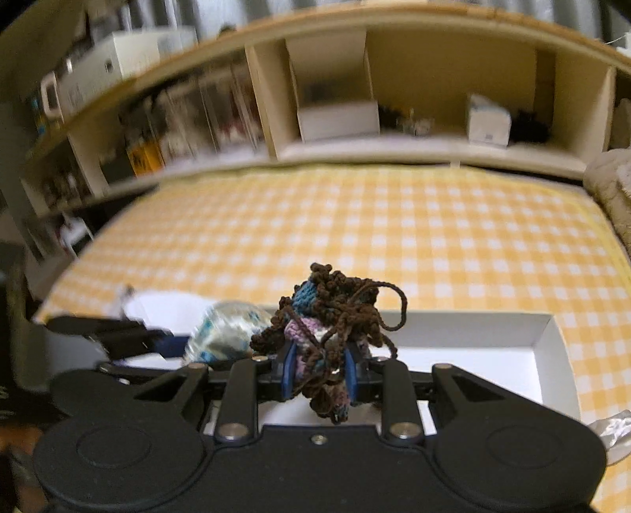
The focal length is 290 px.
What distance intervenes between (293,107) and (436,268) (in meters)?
0.498

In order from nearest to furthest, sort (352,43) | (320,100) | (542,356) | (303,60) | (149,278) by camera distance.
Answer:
(542,356) → (149,278) → (352,43) → (303,60) → (320,100)

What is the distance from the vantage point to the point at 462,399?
2.59 inches

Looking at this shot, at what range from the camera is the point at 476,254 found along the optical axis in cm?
33.2

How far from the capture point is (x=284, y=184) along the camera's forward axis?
51.6cm

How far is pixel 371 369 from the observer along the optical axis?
0.318 feet

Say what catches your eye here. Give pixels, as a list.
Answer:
- silvery pouch [225,332]

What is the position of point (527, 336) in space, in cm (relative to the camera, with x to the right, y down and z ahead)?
(19.8, 6.0, 22.8)

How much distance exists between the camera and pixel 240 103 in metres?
0.540

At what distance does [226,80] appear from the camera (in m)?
0.555

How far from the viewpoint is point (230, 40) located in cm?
39.0

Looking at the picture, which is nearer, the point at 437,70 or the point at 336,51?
the point at 336,51

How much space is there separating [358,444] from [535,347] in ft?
0.894

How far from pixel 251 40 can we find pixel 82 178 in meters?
0.876

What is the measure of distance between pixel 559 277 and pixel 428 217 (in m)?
0.204

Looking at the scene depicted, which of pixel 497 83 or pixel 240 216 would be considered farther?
pixel 497 83

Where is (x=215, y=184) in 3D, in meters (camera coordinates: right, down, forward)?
(-0.226, -0.190, 0.575)

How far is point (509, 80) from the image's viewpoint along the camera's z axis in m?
0.500
